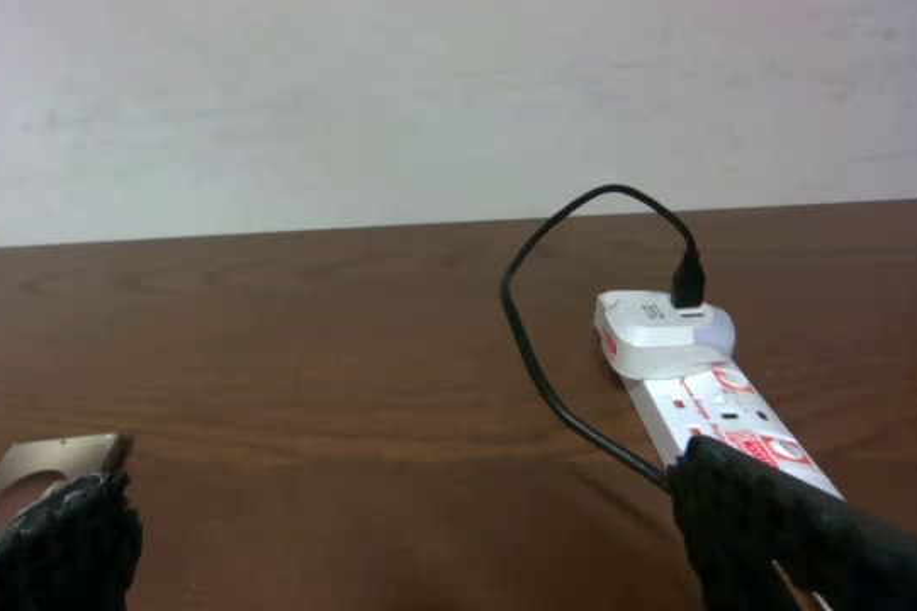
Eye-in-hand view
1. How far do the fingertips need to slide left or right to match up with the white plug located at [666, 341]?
The horizontal offset in the image from the tool tip to the white plug located at [666, 341] is 6.4 inches right.
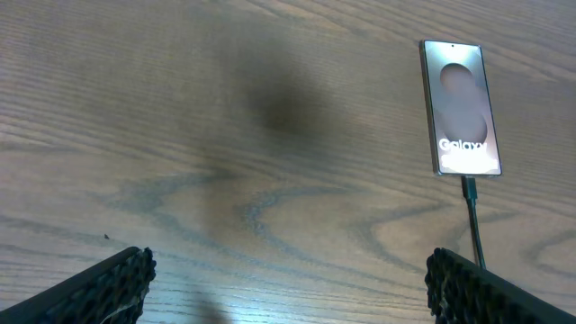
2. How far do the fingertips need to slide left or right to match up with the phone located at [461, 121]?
The horizontal offset in the image from the tool tip to the phone located at [461, 121] is 7.4 inches right.
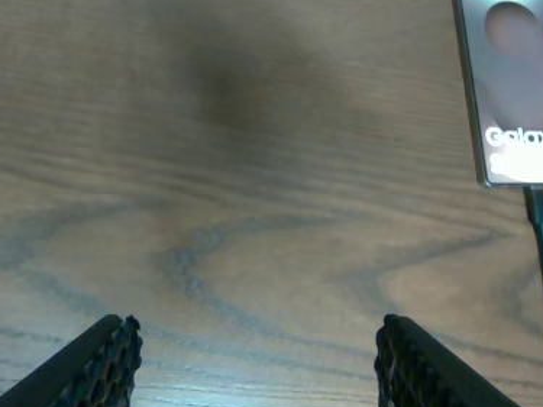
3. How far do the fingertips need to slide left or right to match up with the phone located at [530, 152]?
The horizontal offset in the image from the tool tip to the phone located at [530, 152] is 7.0 inches right.
